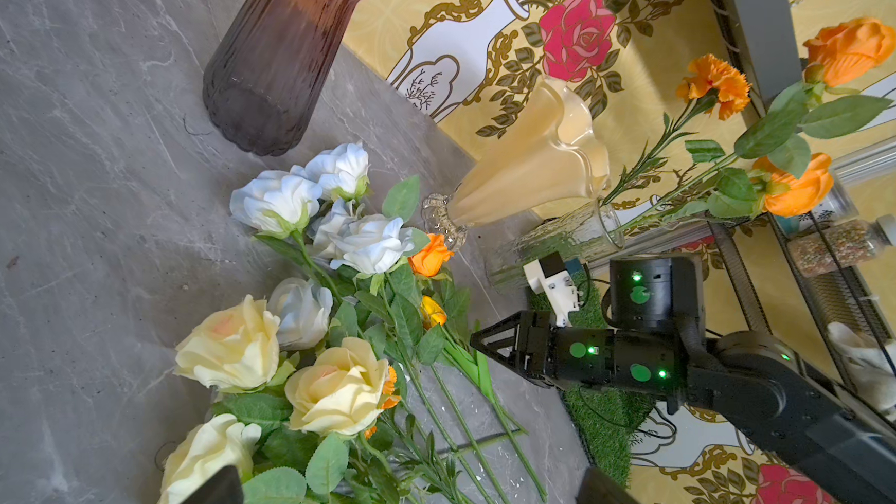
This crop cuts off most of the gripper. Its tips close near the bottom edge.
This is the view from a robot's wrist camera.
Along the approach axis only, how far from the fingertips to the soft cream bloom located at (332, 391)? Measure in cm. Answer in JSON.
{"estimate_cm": 12.6}

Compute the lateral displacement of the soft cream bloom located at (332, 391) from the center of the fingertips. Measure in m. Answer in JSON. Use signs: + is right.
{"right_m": -0.052}

